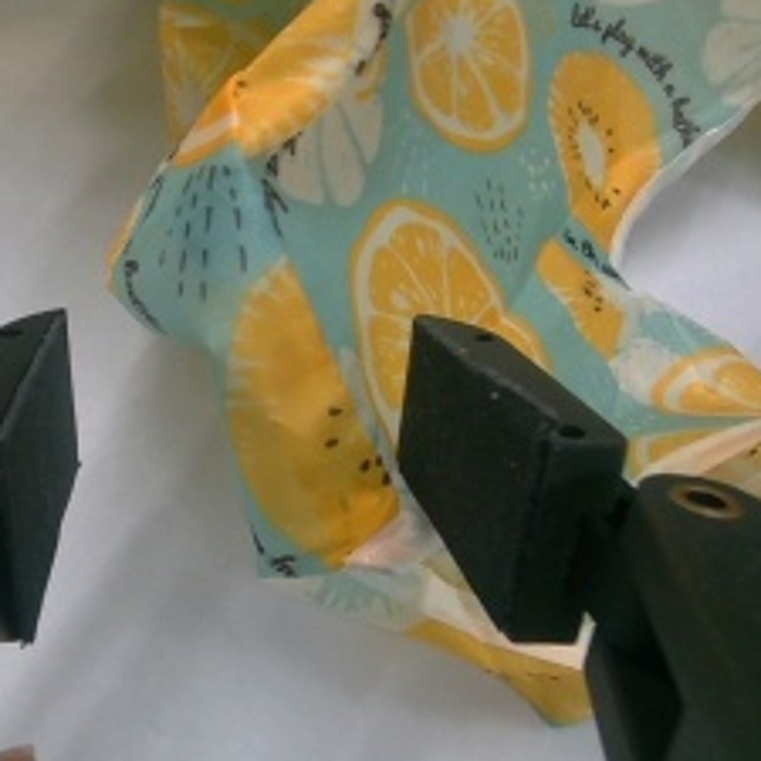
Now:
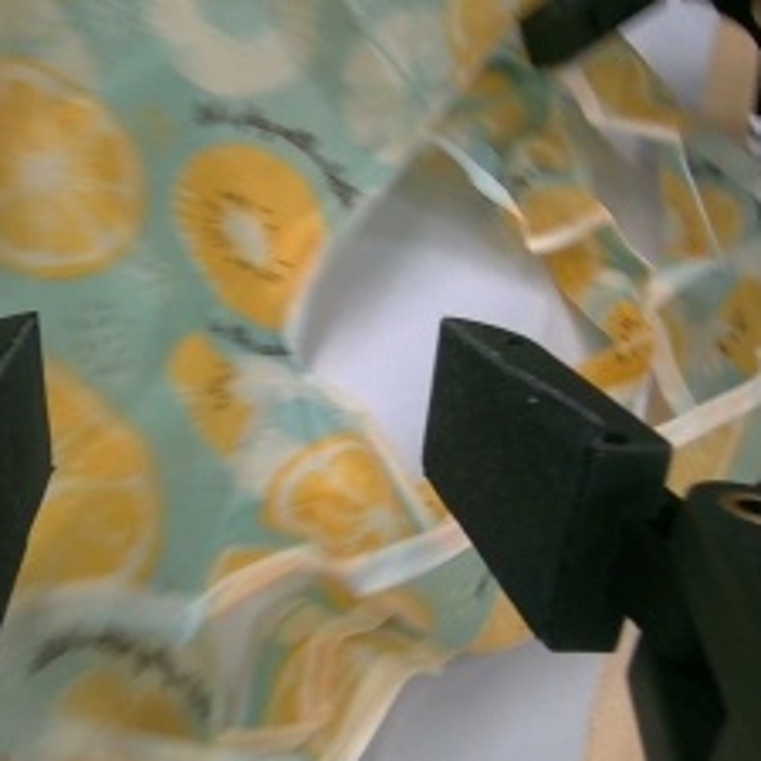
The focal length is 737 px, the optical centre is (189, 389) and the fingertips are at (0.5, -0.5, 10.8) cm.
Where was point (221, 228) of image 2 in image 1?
[576, 139]
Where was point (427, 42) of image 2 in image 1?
out of view
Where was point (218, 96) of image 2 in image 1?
[593, 0]
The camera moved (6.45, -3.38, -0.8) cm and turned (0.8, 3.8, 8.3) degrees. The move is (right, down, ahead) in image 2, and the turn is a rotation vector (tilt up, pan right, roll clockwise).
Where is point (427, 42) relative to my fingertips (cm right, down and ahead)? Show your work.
Match in image 1: out of view, so can't triangulate
Estimated depth ≈ 22.0 cm
Right of the camera ≈ 7.2 cm
Down from the camera ≈ -10.5 cm
From the fingertips = (right, down, depth) - fingertips = (7.2, -10.5, 22.0) - (0.5, -0.5, 10.8) = (6.7, -10.0, 11.2) cm
Between the fingers? no
